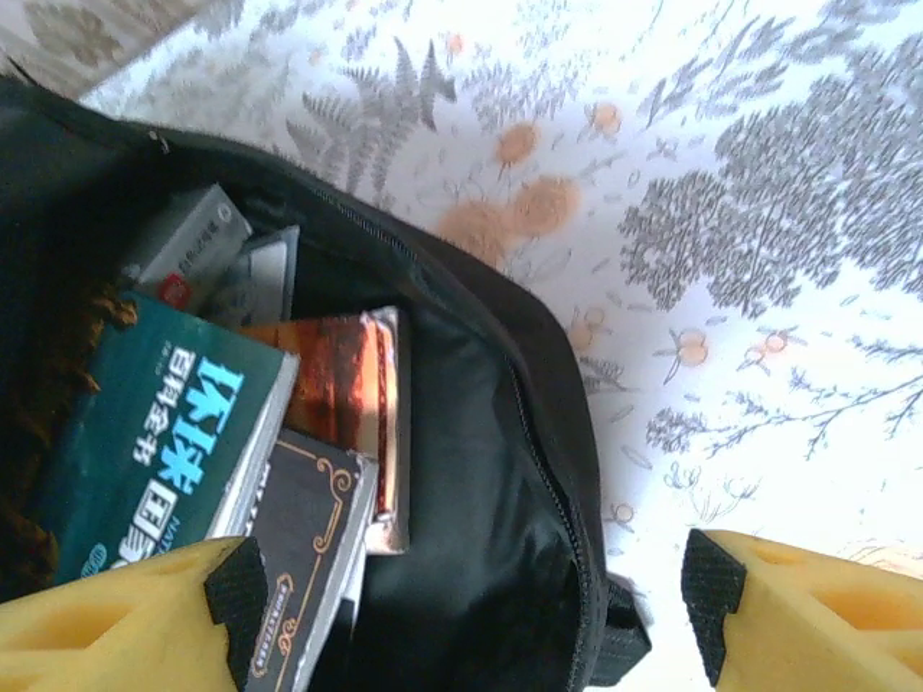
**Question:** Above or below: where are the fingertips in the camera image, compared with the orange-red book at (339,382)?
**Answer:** Below.

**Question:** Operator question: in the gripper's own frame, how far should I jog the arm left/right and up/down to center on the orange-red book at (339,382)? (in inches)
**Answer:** left 2.2, then down 2.0

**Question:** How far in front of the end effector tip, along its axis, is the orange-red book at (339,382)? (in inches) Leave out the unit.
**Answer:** 6.1

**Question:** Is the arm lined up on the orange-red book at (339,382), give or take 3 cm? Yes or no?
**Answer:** No.

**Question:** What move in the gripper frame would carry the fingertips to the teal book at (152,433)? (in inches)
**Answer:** left 5.2, then down 2.4, then forward 5.1

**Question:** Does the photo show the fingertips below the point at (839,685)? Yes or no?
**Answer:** No.

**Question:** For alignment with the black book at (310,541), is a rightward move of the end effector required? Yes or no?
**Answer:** No.

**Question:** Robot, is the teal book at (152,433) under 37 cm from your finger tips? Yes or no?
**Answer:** Yes.

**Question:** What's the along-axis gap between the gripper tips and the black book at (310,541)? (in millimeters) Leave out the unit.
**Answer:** 95

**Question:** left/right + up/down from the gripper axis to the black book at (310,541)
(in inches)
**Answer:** left 2.4, then down 3.5

